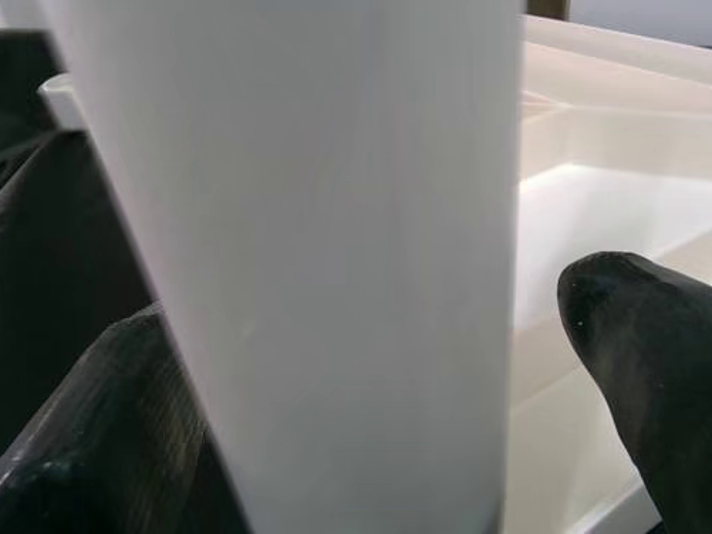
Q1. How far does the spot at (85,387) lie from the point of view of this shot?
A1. 65 mm.

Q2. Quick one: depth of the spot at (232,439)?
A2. 72 mm.

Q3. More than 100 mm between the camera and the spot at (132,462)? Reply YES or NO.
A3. NO.

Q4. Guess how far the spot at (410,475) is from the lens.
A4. 70 mm.

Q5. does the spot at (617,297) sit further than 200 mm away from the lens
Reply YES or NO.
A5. NO.

